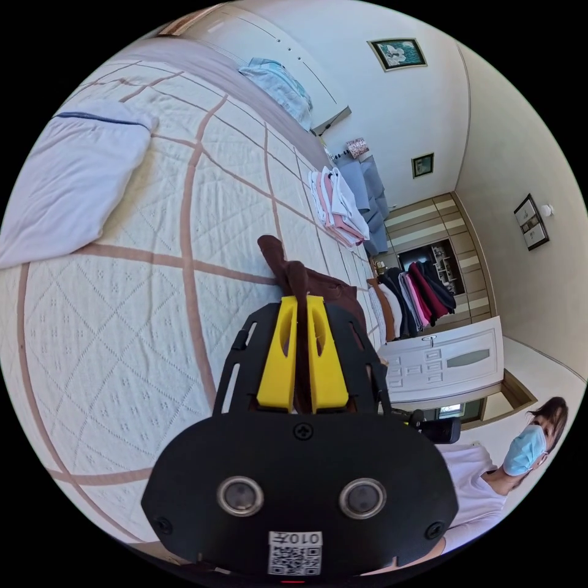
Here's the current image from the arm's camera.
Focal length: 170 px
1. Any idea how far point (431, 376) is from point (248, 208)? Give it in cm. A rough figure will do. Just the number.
296
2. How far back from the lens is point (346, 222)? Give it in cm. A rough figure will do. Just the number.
58
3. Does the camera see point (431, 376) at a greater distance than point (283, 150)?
Yep
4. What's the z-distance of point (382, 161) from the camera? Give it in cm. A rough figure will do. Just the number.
208
